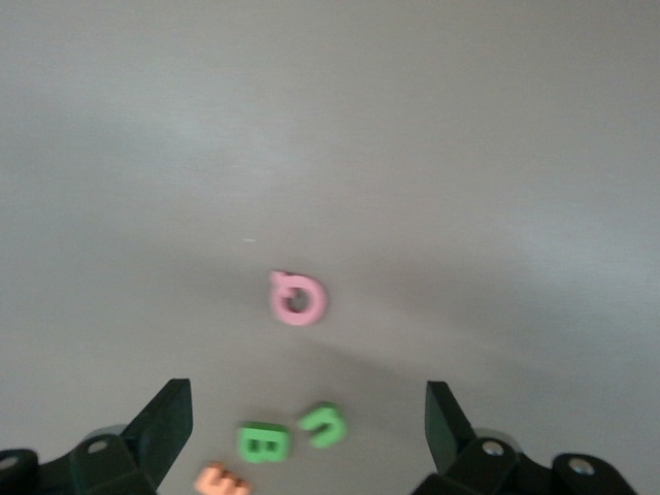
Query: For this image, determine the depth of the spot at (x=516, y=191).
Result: Looks like 24.6 centimetres.
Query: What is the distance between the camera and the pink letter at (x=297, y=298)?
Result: 26.4 centimetres from the camera.
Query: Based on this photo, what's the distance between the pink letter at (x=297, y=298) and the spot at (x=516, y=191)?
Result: Approximately 15.4 centimetres.
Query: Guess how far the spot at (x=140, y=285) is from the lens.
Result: Somewhere near 27.3 centimetres.
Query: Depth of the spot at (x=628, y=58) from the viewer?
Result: Close to 23.4 centimetres.
